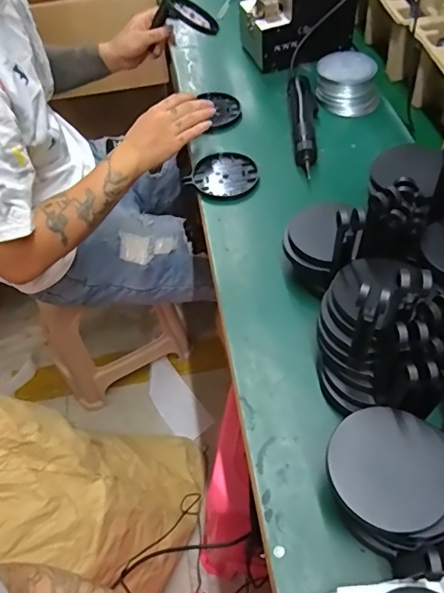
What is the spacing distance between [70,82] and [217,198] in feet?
1.398

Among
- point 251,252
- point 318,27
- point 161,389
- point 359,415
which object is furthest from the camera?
point 161,389

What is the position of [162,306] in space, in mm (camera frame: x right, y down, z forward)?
(-153, 26, 1183)

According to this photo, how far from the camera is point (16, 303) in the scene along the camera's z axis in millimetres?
1451

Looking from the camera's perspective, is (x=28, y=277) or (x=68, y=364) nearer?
(x=28, y=277)

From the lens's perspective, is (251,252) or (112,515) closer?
(251,252)

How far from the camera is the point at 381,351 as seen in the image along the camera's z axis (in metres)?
0.433

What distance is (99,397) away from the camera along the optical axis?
1.221m

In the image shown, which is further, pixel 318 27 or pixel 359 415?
pixel 318 27

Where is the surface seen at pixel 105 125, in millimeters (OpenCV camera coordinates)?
(-271, -396, 1066)

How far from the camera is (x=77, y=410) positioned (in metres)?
1.274

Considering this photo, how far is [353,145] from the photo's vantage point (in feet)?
2.356

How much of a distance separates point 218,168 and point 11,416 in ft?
1.659

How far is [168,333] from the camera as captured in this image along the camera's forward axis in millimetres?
1213

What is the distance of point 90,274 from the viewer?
83.7 cm

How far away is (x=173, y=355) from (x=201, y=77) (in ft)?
2.425

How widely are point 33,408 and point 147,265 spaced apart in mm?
317

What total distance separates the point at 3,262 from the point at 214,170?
12.97 inches

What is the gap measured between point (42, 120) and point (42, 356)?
822 millimetres

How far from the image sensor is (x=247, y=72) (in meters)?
0.870

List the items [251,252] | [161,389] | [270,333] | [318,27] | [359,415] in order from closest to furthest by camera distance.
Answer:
1. [359,415]
2. [270,333]
3. [251,252]
4. [318,27]
5. [161,389]

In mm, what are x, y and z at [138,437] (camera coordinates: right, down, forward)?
(-202, 339, 1108)

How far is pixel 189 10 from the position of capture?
2.591ft
